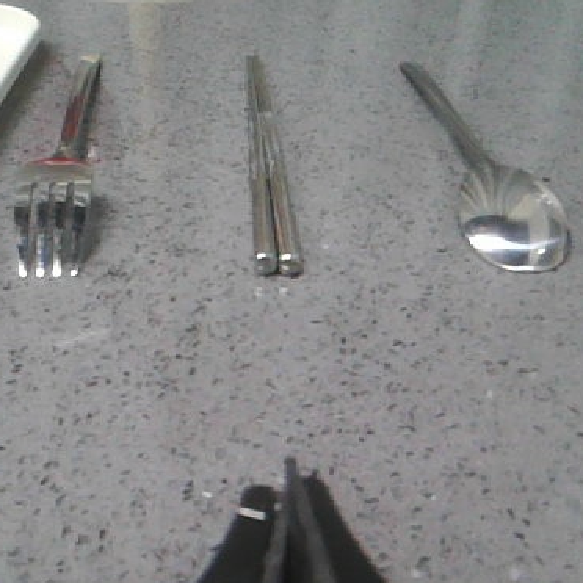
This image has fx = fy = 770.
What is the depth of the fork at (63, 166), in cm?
25.7
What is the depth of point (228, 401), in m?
0.19
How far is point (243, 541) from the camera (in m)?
0.09
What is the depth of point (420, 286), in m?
0.23
